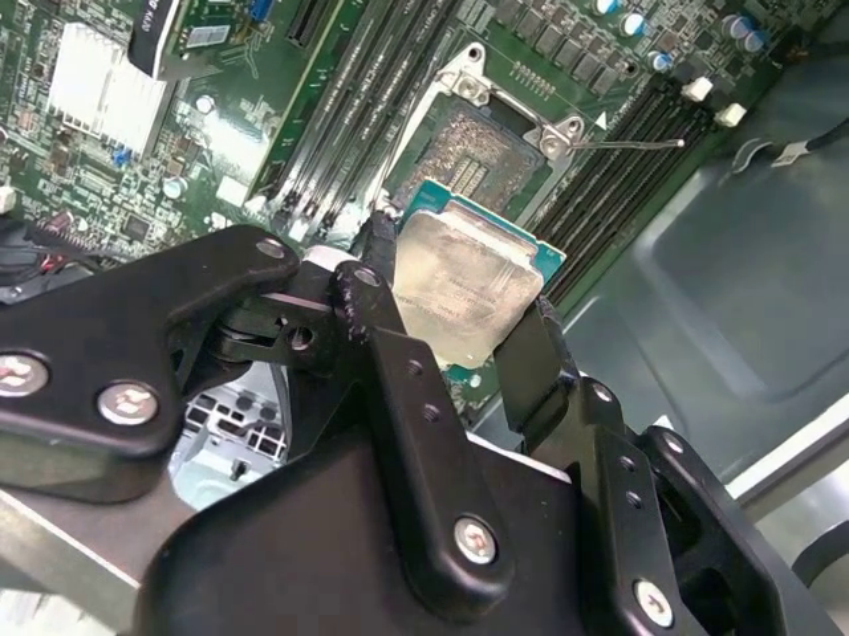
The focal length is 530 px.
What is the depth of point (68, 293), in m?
0.07
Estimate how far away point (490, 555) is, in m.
0.06
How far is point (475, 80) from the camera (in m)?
0.23
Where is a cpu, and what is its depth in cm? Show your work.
Position in the image: (464, 285)
Opposite edges: (397, 245), (519, 317)
Span in pixels = √((519 − 397)² + (317 − 245)²) = 142 px
True span ≈ 4.1 cm
Distance from the camera = focal length × true span ÷ span in pixels = 530 × 4.1 ÷ 142 = 15.3 cm
